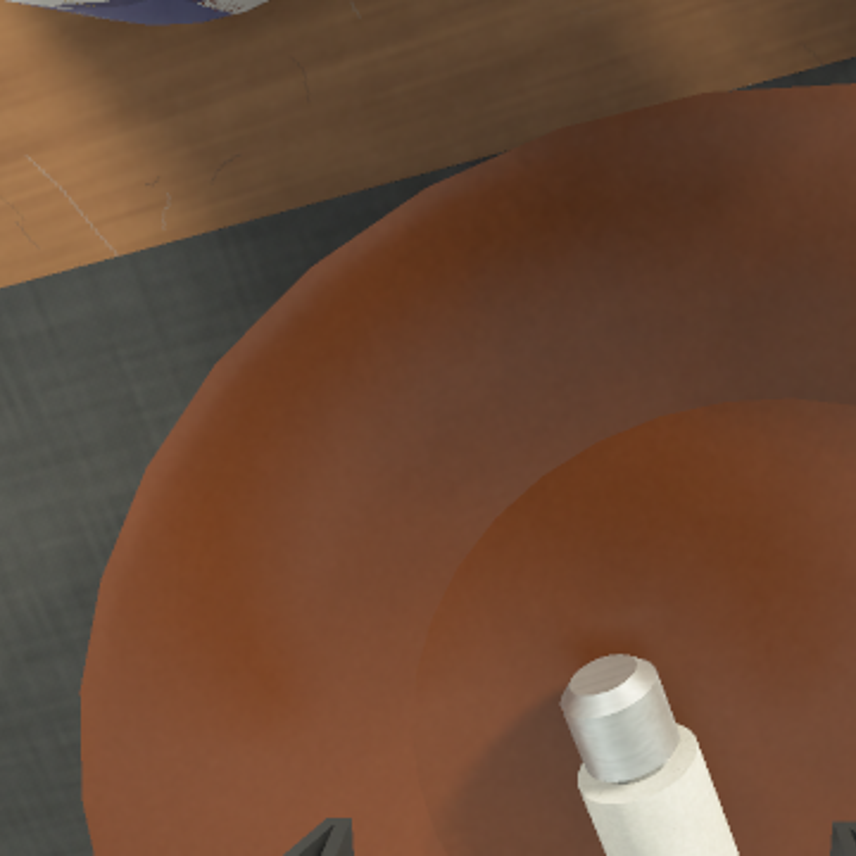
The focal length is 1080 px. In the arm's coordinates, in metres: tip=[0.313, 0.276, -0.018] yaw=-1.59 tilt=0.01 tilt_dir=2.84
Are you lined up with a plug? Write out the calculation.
Plug: at (640, 764)
Where the gripper would land: (592, 806)
Gap right in the image ~ 0.007 m
Gap up in the image ~ 0.008 m
Image right, in the arm's axes = (cos(yaw), sin(yaw)) = (cos(-1.59), sin(-1.59)) = (-0.019, -1.000)
Image up, in the arm's axes = (-sin(yaw), cos(yaw)) = (1.000, -0.019)
Move = gap right * image right + gap up * image up = 0.007 * (-0.019, -1.000) + 0.008 * (1.000, -0.019) = (0.008, -0.007) m
Goal = tip + move = (0.313, 0.276) + (0.008, -0.007) = (0.321, 0.269) m
Distance to move = sqrt(0.008**2 + (-0.007)**2) = 0.011 m
Lined up (within 0.02 m)? 0.011 < 0.02, so yes
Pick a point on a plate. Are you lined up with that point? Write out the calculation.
Plate: at (769, 486)
Where the gripper would land: (592, 806)
Gap right in the image ~ 0.023 m
Gap up in the image ~ 0.040 m
Image right, in the arm's axes = (cos(yaw), sin(yaw)) = (cos(-1.59), sin(-1.59)) = (-0.019, -1.000)
Image up, in the arm's axes = (-sin(yaw), cos(yaw)) = (1.000, -0.019)
Move = gap right * image right + gap up * image up = 0.023 * (-0.019, -1.000) + 0.040 * (1.000, -0.019) = (0.040, -0.024) m
Goal = tip + move = (0.313, 0.276) + (0.040, -0.024) = (0.353, 0.252) m
Distance to move = sqrt(0.040**2 + (-0.024)**2) = 0.047 m
Lined up (within 0.02 m)? 0.047 >= 0.02, so no
